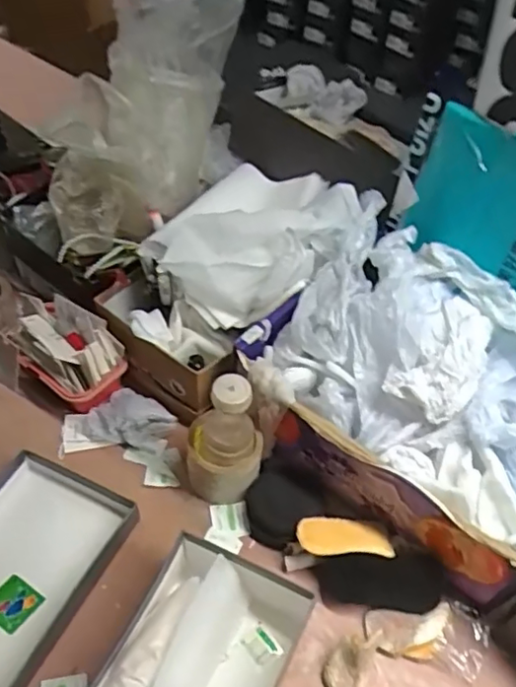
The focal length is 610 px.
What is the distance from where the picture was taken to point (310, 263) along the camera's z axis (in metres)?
0.750

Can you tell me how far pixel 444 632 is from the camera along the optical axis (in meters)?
0.625

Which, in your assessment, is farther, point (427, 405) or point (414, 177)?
point (414, 177)

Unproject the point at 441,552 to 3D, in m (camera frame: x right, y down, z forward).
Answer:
(0.201, 0.229, 0.641)

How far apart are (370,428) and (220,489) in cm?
19.1

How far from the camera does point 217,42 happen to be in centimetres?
87.6

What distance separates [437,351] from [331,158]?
34.4 cm

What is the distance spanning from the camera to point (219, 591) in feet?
1.905

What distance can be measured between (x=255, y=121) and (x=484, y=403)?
56.4cm

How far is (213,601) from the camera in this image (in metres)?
0.575

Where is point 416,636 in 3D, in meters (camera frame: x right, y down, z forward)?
(0.168, 0.310, 0.609)

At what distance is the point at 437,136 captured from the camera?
2.444 feet

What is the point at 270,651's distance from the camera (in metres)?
0.615

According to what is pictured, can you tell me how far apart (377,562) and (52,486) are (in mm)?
399

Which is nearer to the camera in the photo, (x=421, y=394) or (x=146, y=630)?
(x=146, y=630)

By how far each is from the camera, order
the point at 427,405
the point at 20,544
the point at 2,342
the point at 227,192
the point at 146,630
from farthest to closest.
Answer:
1. the point at 227,192
2. the point at 2,342
3. the point at 20,544
4. the point at 427,405
5. the point at 146,630

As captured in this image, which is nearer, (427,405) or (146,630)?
(146,630)

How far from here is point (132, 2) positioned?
799 millimetres

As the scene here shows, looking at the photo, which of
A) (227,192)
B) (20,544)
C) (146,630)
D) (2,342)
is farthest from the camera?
(227,192)

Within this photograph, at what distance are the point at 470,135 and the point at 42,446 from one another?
62.7 cm

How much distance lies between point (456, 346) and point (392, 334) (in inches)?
2.74

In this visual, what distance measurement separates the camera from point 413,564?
659mm

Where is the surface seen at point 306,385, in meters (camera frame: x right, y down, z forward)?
(0.056, 0.051, 0.703)
